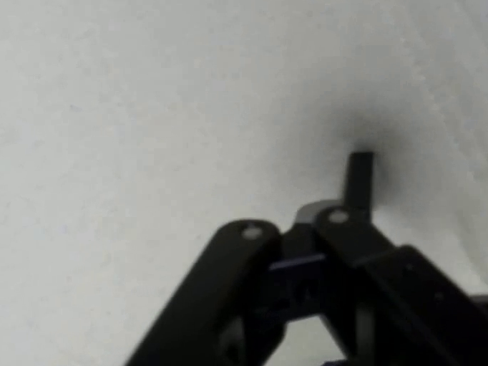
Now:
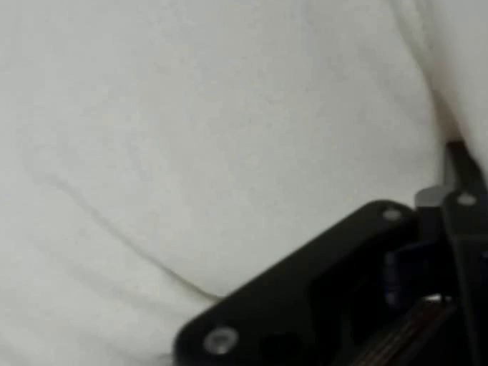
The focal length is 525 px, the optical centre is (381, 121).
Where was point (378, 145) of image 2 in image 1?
hidden
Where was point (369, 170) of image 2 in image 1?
hidden
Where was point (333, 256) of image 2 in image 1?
on the gripper
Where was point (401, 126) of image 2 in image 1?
hidden
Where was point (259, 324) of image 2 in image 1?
on the gripper
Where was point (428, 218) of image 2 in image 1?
on the gripper
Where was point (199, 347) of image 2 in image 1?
on the gripper
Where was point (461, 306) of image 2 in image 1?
on the gripper
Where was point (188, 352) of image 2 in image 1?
on the gripper
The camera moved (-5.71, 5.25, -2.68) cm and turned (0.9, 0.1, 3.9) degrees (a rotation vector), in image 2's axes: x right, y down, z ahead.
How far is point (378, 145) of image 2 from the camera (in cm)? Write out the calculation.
Match in image 1: hidden, so can't triangulate
Depth by eye: about 18.6 cm
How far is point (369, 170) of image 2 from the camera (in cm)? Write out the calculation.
Match in image 1: hidden, so can't triangulate
Depth by eye: about 18.8 cm
